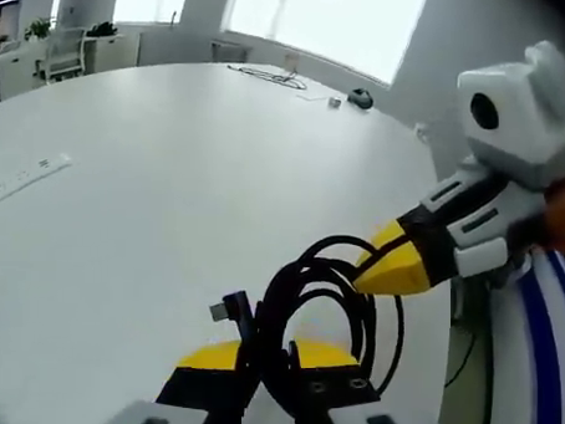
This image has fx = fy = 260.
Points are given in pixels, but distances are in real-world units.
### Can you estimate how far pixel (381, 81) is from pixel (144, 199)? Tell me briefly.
Close to 211 cm.

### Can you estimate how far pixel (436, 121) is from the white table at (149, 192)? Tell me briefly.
Close to 210 cm.

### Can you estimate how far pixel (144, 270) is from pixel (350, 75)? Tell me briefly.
Close to 218 cm.

